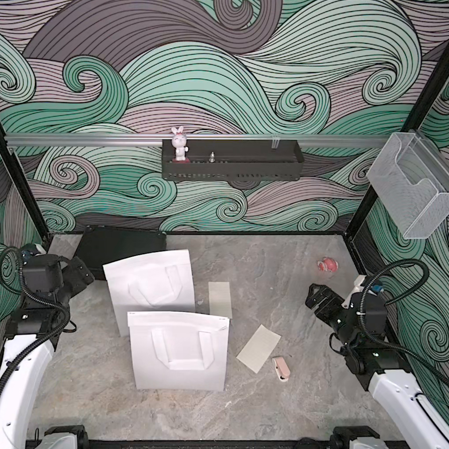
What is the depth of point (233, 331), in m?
0.97
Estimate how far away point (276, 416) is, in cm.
82.1
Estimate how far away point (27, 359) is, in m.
0.48
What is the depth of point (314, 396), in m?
0.85
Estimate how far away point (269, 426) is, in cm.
80.4
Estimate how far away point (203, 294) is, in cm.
106.3
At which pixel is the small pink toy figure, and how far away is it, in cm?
(327, 264), 110.7 cm
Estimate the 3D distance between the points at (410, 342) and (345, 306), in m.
0.41
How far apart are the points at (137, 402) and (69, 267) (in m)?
0.41
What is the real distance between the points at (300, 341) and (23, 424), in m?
0.77
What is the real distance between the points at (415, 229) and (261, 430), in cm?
62.9
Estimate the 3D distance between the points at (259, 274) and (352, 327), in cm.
49.4
